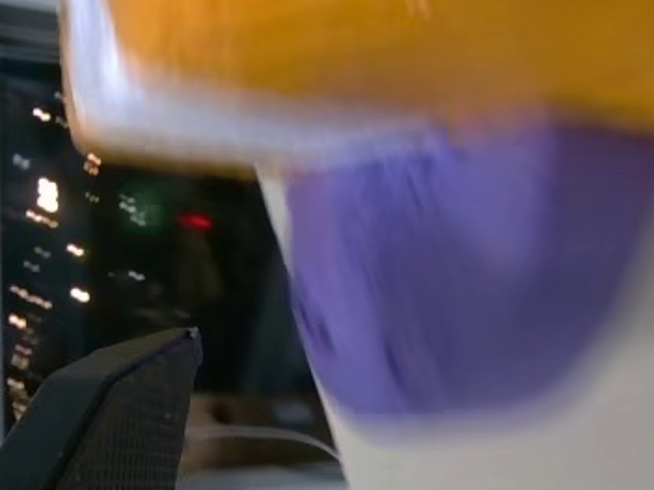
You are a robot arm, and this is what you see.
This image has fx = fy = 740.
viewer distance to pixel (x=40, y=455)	67 millimetres
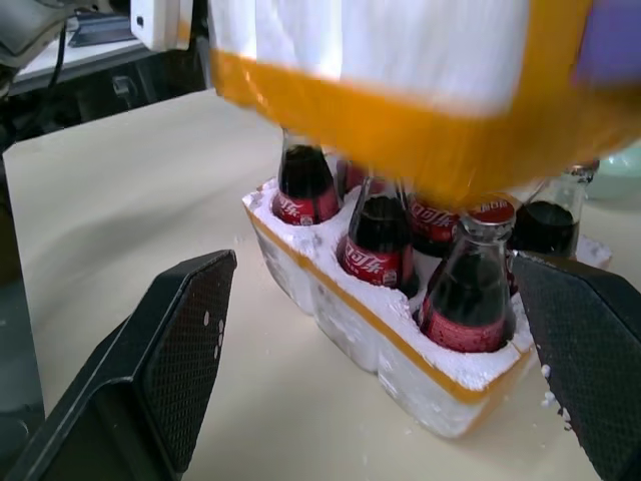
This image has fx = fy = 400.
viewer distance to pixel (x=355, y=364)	332 millimetres
